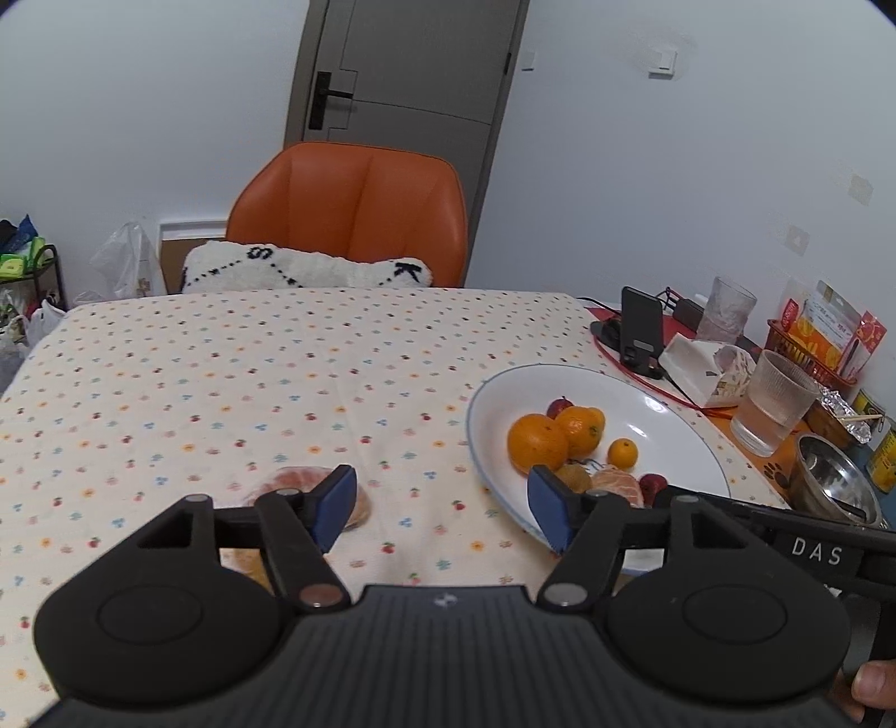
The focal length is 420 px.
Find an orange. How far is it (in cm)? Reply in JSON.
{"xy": [536, 441], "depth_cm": 26.5}
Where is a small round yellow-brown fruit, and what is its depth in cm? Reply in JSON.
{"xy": [623, 451], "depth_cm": 29.1}
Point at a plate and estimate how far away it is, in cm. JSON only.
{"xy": [673, 451], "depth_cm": 30.8}
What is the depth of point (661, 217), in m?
0.962
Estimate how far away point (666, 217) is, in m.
0.947
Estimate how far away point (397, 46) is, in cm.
125.2
